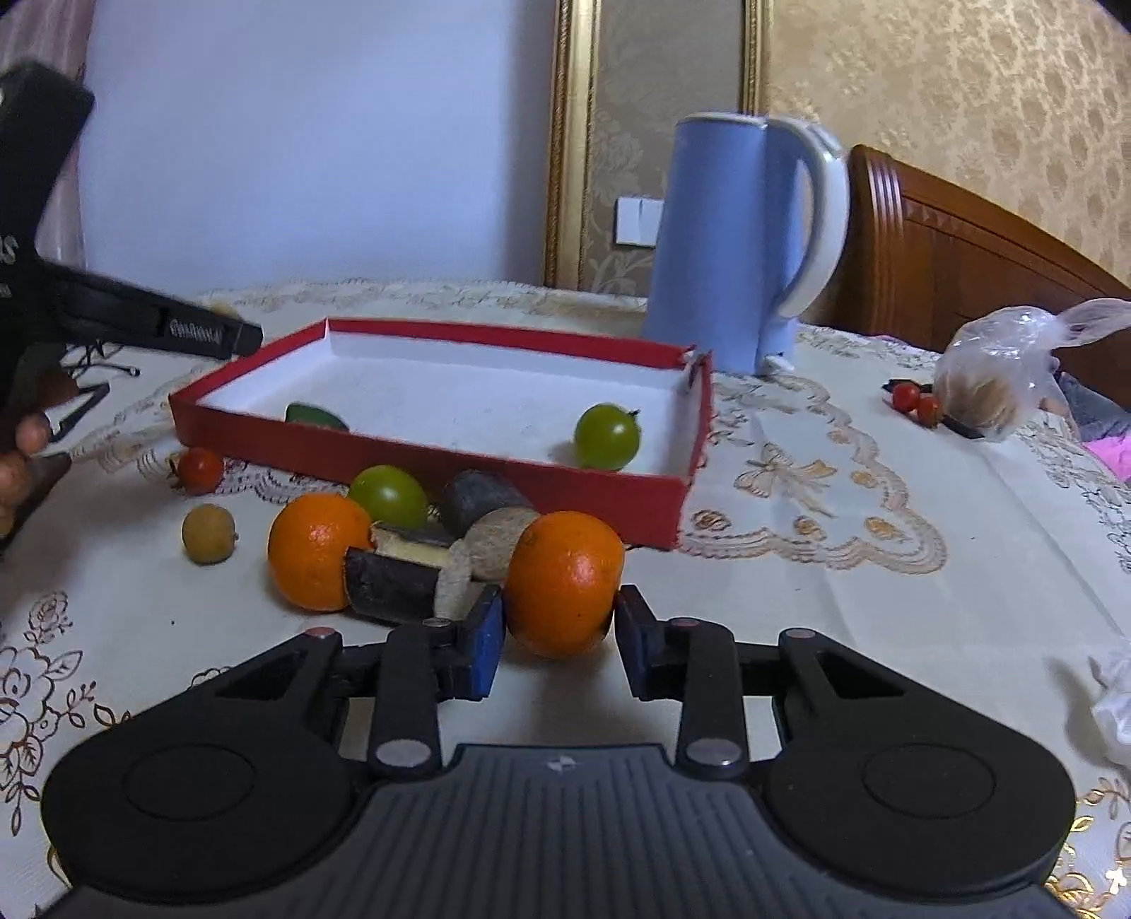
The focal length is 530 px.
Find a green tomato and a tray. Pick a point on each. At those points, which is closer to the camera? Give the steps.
Green tomato: pixel (606, 435), depth: about 26.2 cm
Tray: pixel (437, 400), depth: about 35.0 cm
Comparison: 26.2 < 35.0
Closer: green tomato
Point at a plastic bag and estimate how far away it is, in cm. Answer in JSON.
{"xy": [995, 371], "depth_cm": 31.9}
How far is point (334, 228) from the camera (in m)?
0.96
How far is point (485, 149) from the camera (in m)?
0.90
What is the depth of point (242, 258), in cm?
96.6
